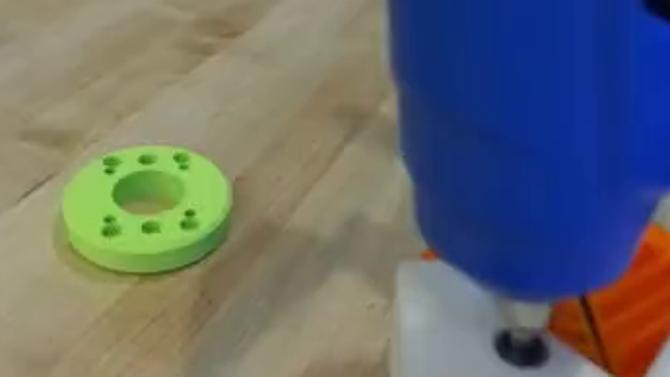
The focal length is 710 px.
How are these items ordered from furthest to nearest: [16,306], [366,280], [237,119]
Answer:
[237,119] > [366,280] > [16,306]

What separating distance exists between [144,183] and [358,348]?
154mm

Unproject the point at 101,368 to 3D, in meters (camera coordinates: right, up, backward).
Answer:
(-0.103, -0.080, -0.323)

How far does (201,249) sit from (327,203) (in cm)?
8.7

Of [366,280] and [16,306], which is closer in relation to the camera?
[16,306]

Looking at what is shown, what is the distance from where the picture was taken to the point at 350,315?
0.359 m

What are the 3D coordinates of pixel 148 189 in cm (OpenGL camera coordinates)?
(-10.4, 0.0, -40.4)

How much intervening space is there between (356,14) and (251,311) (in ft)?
1.154

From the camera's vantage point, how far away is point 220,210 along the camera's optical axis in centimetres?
38.2

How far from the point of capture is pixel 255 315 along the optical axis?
0.354 metres

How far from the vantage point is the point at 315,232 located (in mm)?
405

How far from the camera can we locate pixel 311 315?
357mm

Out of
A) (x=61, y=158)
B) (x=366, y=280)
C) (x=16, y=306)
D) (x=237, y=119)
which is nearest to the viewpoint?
(x=16, y=306)

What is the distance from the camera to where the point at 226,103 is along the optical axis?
495 mm

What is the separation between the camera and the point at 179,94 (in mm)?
498

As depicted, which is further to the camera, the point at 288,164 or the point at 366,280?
the point at 288,164

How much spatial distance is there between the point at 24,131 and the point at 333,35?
10.00 inches

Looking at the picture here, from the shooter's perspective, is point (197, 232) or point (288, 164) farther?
point (288, 164)

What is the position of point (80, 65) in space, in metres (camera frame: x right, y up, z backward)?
(-0.181, 0.088, -0.513)

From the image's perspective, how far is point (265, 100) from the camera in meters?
0.505

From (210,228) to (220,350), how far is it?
0.221 ft

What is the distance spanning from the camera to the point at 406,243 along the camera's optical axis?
1.330 feet

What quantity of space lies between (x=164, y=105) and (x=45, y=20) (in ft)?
0.494
